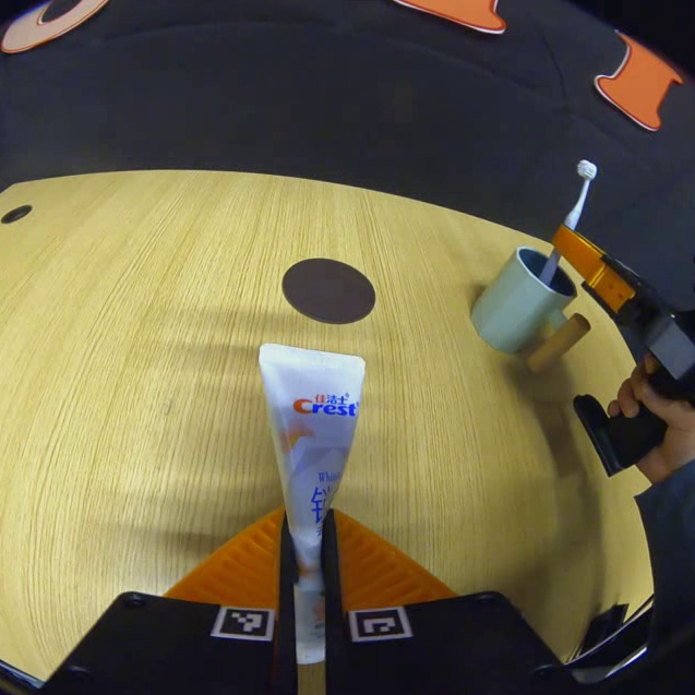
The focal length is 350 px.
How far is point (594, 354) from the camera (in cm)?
43.1
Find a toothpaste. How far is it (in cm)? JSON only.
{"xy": [313, 423], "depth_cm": 13.4}
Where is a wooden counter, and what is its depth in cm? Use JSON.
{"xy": [46, 402], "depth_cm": 25.9}
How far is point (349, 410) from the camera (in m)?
0.139
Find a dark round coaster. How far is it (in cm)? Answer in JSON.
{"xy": [328, 290], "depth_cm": 39.6}
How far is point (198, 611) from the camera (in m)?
0.064
